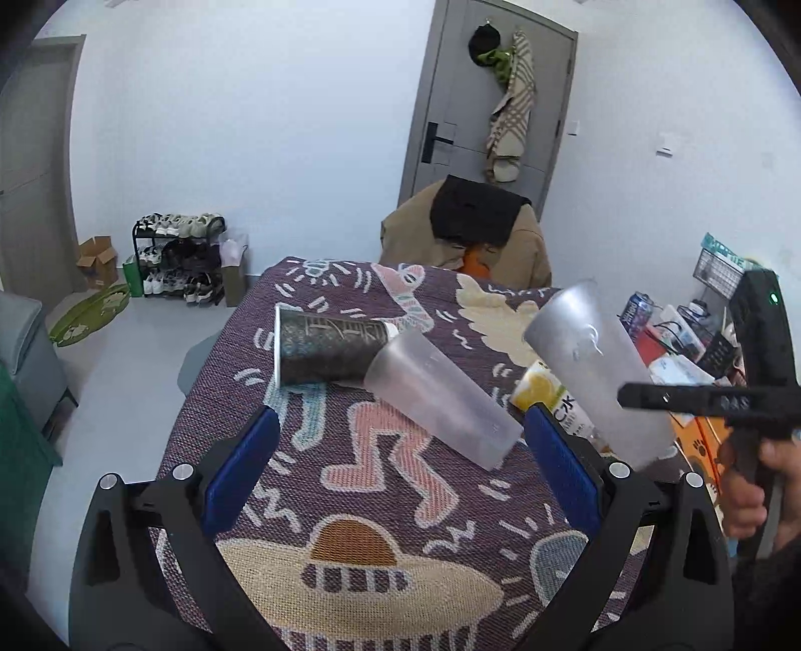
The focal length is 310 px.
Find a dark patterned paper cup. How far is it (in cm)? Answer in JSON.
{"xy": [313, 346], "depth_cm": 29.2}
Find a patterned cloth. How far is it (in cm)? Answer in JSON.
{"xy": [371, 539], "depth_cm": 20.1}
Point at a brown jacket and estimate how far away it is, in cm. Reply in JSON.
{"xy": [518, 265], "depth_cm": 89.6}
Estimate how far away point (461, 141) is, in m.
1.47
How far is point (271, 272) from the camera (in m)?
0.47
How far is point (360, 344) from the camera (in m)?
0.32
